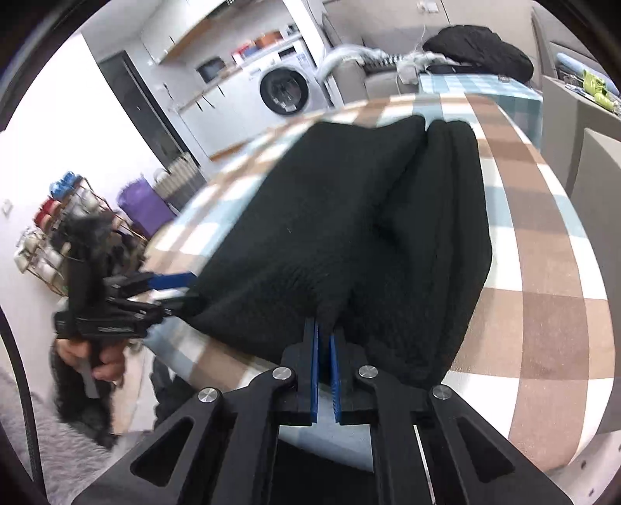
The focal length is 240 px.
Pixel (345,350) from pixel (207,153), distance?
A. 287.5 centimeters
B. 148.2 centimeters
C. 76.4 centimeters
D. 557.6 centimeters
A
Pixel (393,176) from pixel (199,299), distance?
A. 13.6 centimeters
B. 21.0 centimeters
B
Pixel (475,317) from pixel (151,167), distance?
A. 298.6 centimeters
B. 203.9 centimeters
B
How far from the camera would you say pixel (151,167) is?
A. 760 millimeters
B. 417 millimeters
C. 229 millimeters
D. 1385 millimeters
D
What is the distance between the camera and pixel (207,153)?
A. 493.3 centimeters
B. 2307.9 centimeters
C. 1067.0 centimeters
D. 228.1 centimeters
D
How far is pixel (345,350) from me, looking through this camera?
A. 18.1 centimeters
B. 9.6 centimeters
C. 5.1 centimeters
B
